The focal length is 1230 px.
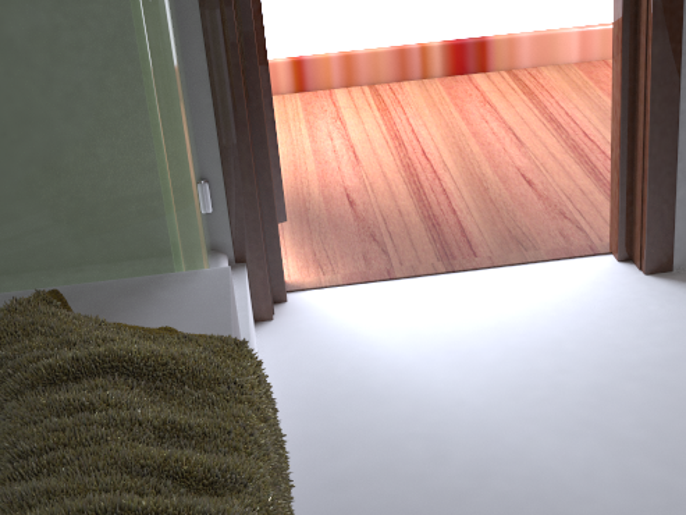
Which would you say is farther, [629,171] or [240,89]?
[629,171]

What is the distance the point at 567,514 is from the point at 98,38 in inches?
36.3

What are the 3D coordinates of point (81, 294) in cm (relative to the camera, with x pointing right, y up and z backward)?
(-32, -5, -151)

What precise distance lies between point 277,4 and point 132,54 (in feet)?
7.83

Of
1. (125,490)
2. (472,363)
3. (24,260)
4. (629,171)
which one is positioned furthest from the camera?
(629,171)

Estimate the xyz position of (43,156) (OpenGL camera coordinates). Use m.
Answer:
(-0.36, 0.12, -1.49)

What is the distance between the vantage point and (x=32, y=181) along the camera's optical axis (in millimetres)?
1503

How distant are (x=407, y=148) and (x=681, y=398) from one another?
1434mm

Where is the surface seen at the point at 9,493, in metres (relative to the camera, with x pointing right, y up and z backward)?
(-0.27, -0.19, -1.01)

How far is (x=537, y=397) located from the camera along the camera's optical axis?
2070mm

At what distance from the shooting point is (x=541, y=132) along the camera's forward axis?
3.32 metres

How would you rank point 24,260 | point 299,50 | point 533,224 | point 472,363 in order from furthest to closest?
point 299,50
point 533,224
point 472,363
point 24,260

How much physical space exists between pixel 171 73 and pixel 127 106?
67mm

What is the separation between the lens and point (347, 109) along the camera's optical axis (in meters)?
3.67

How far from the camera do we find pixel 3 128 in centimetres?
147

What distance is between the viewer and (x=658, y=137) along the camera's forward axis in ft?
7.74

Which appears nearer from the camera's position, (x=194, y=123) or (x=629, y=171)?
(x=194, y=123)

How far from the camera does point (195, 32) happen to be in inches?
86.7

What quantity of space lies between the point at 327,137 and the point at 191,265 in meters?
1.92

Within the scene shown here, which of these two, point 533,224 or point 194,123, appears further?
point 533,224

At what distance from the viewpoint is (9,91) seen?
1.46m

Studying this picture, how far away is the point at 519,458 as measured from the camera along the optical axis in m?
1.90

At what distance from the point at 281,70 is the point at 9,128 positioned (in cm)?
241
